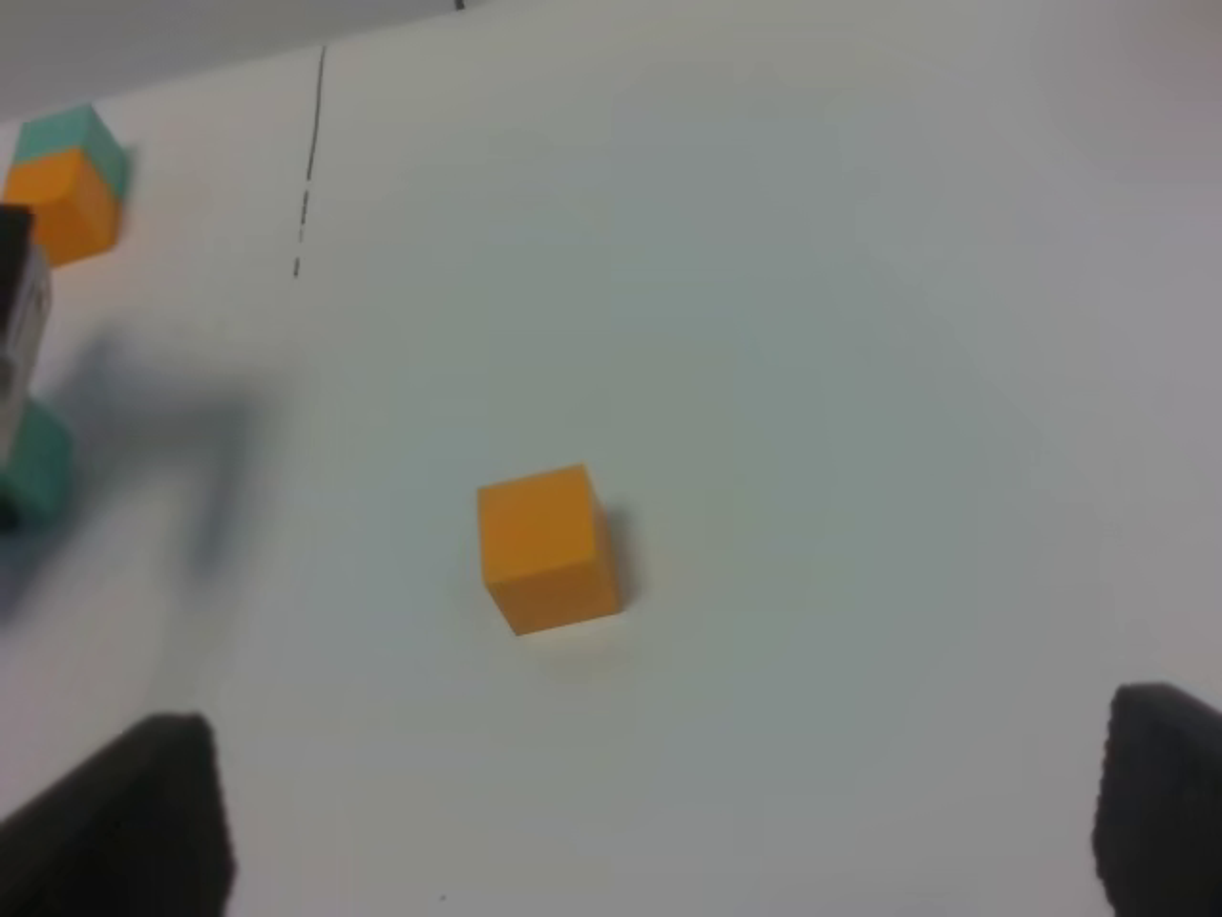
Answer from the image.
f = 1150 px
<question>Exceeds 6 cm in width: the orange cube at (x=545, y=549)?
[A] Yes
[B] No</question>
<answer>[B] No</answer>
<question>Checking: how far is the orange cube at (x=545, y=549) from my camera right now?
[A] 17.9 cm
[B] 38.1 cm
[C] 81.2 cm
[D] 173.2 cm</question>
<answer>[B] 38.1 cm</answer>
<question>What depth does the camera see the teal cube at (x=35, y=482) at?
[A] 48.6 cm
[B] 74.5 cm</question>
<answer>[A] 48.6 cm</answer>
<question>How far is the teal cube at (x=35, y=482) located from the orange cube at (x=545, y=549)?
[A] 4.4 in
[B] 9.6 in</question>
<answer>[B] 9.6 in</answer>
